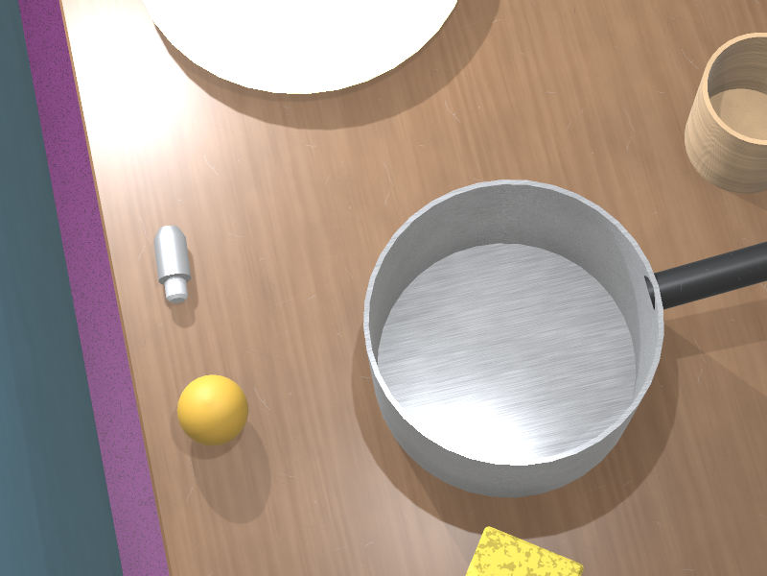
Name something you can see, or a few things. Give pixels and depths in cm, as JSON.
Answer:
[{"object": "pot", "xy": [522, 332], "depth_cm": 107.6}]

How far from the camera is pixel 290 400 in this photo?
1.069 meters

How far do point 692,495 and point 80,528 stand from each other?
81.6cm

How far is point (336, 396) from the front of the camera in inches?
42.10

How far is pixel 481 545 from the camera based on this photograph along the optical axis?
101.0 cm

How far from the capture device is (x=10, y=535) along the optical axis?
52.43 inches

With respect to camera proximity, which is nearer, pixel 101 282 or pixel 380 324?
pixel 380 324

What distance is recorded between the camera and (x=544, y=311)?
42.53 inches

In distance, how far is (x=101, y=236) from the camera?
2.066 metres

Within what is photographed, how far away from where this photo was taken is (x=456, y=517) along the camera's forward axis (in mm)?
1043

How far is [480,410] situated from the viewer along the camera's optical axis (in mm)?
1060

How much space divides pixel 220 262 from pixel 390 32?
0.189 meters

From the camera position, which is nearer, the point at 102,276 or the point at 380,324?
the point at 380,324

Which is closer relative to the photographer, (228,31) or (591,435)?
(591,435)

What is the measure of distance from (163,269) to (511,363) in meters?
0.223

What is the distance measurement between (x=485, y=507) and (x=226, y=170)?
0.274m

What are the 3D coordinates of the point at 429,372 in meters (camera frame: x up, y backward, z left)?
(-0.052, -1.069, -0.028)

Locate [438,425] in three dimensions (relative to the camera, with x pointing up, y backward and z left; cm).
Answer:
(-8.4, -105.8, -3.4)
